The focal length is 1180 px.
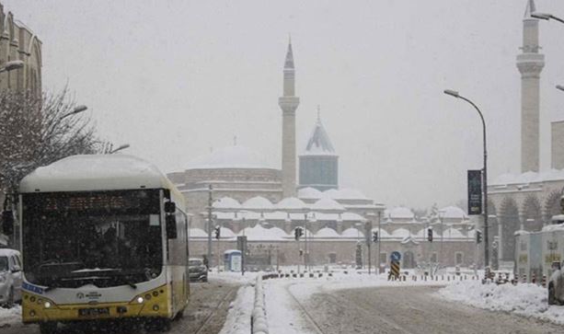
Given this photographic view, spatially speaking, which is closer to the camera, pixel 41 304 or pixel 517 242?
pixel 41 304

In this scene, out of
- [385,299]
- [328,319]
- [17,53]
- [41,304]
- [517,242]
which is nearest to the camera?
[41,304]

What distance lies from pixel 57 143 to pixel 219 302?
14.0 m

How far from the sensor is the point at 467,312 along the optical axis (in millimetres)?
28079

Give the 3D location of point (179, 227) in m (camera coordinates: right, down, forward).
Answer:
(-1.89, 1.13, 21.91)

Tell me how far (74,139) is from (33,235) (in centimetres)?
2848

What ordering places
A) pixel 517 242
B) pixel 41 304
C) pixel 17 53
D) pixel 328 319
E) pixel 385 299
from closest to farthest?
pixel 41 304 < pixel 328 319 < pixel 385 299 < pixel 517 242 < pixel 17 53

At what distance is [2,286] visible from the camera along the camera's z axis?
29544mm

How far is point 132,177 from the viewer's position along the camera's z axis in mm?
18862

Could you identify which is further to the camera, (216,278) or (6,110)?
(216,278)

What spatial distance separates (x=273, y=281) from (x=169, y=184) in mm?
46220

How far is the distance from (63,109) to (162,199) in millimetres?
30070

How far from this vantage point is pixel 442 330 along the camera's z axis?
20394mm

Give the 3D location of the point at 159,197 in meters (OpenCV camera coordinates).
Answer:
(-1.97, 0.49, 18.98)

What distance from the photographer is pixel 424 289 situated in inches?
1978

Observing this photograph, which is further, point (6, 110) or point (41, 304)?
point (6, 110)

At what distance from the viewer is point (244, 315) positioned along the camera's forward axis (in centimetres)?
2417

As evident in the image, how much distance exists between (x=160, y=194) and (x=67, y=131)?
29143mm

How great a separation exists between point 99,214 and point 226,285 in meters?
35.1

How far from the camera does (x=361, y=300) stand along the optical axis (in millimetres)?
34894

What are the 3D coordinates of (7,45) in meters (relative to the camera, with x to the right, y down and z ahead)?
(-14.61, -6.47, 62.85)

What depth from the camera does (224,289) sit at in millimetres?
46923

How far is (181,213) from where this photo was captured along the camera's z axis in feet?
74.8
